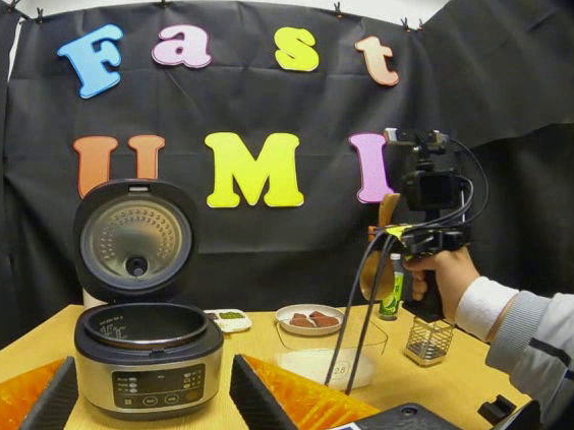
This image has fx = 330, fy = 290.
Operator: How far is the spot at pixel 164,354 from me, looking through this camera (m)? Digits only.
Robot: 0.345
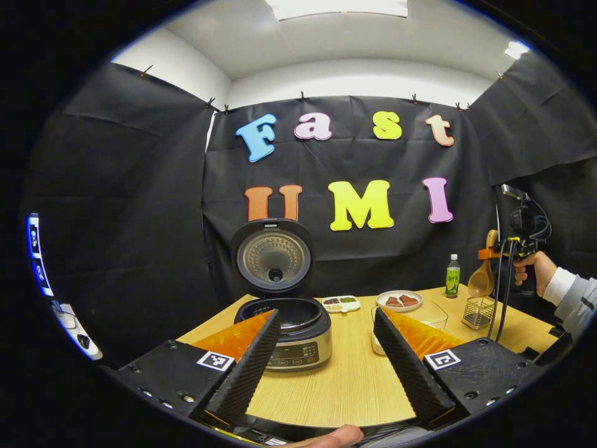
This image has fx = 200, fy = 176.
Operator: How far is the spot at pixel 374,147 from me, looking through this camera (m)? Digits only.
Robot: 0.950
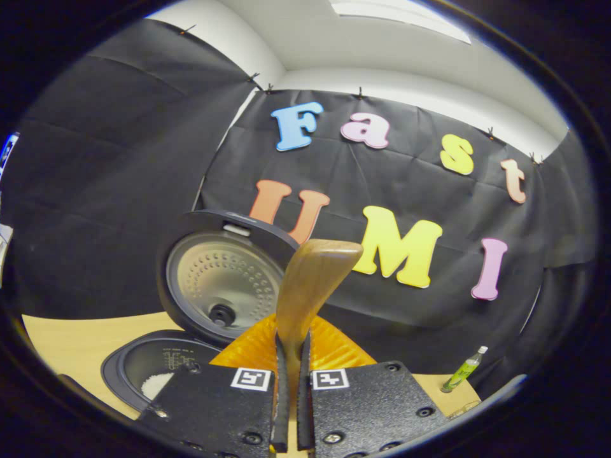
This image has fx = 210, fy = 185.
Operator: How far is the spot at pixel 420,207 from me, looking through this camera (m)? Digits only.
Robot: 0.766
